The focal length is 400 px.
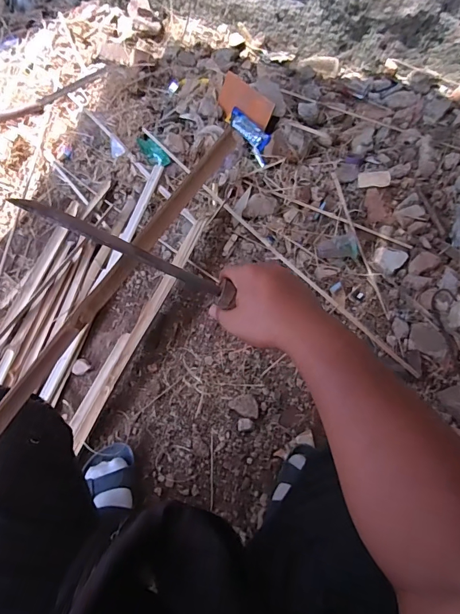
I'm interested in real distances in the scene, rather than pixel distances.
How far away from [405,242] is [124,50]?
1.052 meters

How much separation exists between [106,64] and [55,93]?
0.600 feet

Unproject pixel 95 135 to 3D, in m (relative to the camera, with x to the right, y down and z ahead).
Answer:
(-0.382, -0.486, 1.122)

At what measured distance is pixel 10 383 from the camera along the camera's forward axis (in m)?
0.830

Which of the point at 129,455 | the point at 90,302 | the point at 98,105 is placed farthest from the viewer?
the point at 98,105

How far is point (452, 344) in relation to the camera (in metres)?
0.850

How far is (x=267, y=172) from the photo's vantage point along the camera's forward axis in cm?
104.8

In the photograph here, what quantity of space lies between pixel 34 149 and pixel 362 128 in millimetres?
954

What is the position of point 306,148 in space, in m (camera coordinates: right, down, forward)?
(0.206, -0.427, 1.064)

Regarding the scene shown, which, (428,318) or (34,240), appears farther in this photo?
(34,240)

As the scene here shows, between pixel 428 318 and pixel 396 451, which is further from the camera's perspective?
pixel 428 318

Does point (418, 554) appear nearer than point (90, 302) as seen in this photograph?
Yes

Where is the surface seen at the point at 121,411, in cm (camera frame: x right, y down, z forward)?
(-22.3, 21.5, 81.1)

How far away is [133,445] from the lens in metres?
0.774

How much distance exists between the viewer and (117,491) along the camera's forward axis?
69.8 cm

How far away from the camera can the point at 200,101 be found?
116.4cm

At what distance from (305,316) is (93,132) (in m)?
1.023

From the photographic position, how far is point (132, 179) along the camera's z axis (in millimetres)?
1070

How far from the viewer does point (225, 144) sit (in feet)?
1.552

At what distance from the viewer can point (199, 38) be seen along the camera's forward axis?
52.31 inches

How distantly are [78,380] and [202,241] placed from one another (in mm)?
441

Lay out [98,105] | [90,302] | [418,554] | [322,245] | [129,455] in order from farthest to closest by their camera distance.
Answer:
[98,105] → [322,245] → [129,455] → [90,302] → [418,554]

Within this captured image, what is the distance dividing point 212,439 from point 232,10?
136.3cm
